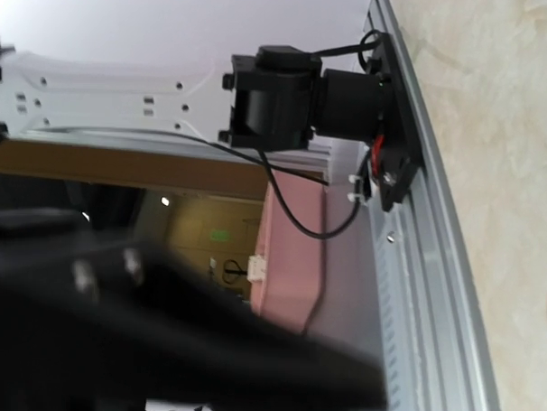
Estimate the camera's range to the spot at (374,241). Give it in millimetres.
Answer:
Depth: 418 millimetres.
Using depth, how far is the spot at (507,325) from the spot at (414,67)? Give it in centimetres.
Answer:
approx 24.2 centimetres
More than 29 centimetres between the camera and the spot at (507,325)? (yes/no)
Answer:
no
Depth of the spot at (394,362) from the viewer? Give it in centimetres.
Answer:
Estimated at 31.9 centimetres.
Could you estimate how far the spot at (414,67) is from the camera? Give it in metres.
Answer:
0.365 metres from the camera.
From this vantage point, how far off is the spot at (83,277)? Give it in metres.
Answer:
0.094 metres, roughly.
